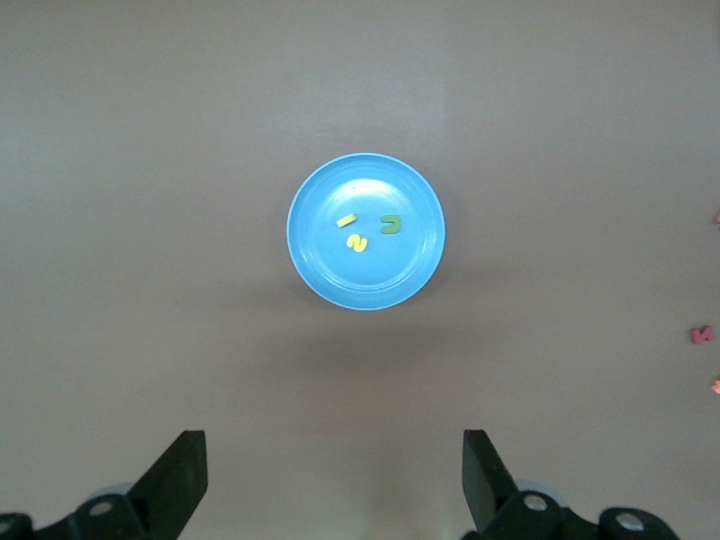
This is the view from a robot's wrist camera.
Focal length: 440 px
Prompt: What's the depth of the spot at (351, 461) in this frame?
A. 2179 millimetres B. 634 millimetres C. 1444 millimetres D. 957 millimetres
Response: B

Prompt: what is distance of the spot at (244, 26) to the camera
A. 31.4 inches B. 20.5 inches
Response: B

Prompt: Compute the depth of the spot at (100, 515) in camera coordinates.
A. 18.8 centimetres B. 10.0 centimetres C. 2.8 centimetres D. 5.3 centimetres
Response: B

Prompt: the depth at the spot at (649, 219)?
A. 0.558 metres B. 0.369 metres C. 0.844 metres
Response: A

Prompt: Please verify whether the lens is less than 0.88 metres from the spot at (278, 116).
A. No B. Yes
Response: B

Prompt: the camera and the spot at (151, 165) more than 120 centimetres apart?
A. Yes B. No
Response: B

